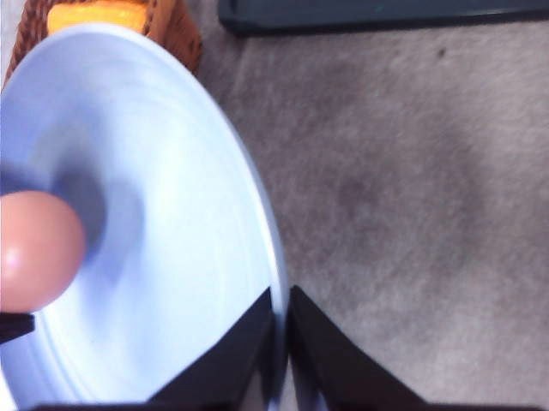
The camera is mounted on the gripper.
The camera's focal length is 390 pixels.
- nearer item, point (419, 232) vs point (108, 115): point (108, 115)
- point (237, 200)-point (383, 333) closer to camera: point (237, 200)
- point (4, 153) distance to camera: 18.4 cm
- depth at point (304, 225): 22.5 cm
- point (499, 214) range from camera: 17.3 cm
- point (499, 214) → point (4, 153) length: 22.9 cm
